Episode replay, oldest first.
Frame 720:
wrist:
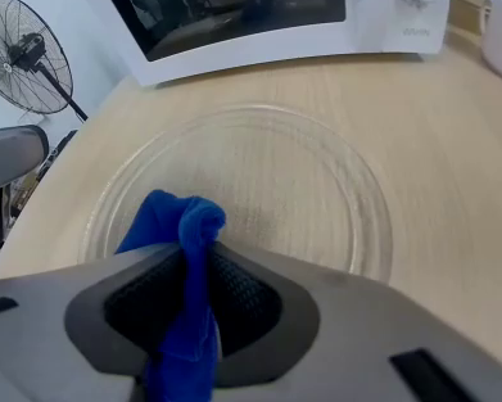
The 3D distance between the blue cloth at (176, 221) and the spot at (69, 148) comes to 0.334 metres.
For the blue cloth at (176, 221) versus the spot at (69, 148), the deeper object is the spot at (69, 148).
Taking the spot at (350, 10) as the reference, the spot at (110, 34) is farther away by 0.023 metres.
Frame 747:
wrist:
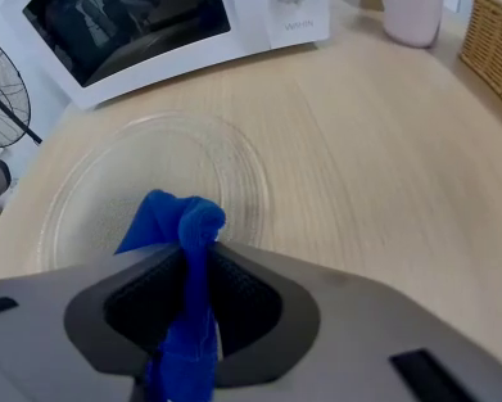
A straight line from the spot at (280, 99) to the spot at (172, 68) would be 0.161 metres long.
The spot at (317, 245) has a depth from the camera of 0.129 metres.
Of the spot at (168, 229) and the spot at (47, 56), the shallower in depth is the spot at (168, 229).
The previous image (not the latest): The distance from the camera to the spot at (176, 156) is 0.183 metres.
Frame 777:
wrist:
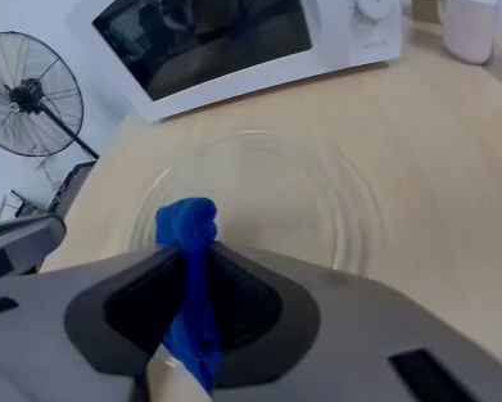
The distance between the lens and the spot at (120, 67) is 0.211 metres.
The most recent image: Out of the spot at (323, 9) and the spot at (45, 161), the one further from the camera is the spot at (45, 161).
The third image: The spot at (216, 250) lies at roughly 0.104 metres from the camera.
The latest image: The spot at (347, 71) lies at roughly 0.244 metres from the camera.
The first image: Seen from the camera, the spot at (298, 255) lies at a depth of 0.126 metres.
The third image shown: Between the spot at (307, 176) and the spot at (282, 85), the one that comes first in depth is the spot at (307, 176).
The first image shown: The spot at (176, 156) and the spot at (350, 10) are 0.240 metres apart.
